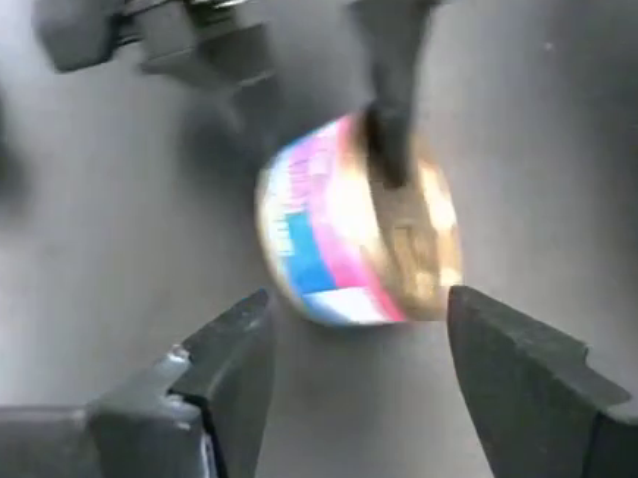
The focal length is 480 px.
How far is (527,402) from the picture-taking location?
0.07 m

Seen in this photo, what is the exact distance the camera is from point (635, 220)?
24.3cm

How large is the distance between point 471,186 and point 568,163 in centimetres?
5.3

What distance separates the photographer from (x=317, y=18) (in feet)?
0.89

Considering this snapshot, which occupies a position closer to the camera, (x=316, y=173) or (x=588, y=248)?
(x=316, y=173)

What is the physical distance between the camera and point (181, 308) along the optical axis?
0.772 feet

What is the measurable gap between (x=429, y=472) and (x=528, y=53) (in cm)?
22.4

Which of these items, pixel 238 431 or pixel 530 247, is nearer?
pixel 238 431

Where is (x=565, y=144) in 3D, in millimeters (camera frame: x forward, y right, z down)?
(252, 129, -50)

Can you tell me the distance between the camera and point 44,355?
0.756 ft

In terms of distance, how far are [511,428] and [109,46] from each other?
0.17m

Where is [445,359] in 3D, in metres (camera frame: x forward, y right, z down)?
(0.229, 0.060, 0.058)

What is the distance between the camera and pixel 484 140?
0.25 meters

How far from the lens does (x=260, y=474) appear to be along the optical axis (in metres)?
0.22

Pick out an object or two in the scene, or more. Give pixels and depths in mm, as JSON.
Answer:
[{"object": "tin", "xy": [355, 241], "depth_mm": 154}]

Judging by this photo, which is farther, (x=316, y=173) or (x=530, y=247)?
(x=530, y=247)

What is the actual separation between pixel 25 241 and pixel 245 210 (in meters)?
0.12

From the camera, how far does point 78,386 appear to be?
22.7cm
